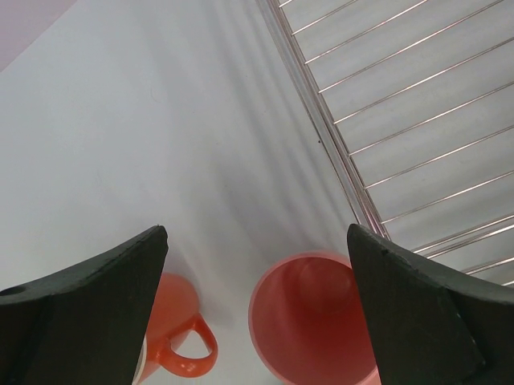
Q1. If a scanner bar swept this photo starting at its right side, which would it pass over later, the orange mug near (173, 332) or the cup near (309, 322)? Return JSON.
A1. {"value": "the orange mug"}

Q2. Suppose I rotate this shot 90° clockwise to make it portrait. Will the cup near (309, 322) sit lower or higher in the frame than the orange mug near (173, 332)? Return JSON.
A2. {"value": "lower"}

